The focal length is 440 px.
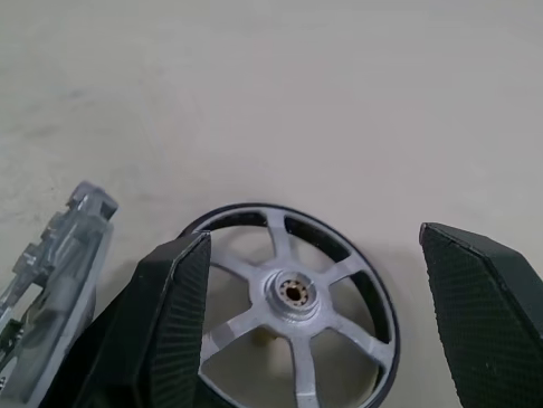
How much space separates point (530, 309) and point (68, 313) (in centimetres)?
7.1

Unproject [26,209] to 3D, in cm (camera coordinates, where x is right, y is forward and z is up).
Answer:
(-8.8, 15.7, -0.2)

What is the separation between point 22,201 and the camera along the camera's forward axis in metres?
0.160

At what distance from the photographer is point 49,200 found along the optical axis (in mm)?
161

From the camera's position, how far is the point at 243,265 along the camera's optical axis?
12.7cm

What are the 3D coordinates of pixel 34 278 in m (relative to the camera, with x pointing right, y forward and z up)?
(-0.047, 0.087, -0.015)

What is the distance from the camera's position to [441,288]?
0.091 metres

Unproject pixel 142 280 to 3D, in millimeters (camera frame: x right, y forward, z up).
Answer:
(-21, 71, -12)

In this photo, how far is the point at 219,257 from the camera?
0.425 ft

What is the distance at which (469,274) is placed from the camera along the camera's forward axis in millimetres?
77

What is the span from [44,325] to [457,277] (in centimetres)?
7.2

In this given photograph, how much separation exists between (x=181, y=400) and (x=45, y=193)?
0.120 metres

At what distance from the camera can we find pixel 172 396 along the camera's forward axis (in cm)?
6.8

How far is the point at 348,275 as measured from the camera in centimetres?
13.8

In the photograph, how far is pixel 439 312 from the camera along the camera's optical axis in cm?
9.3

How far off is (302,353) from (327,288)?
24mm
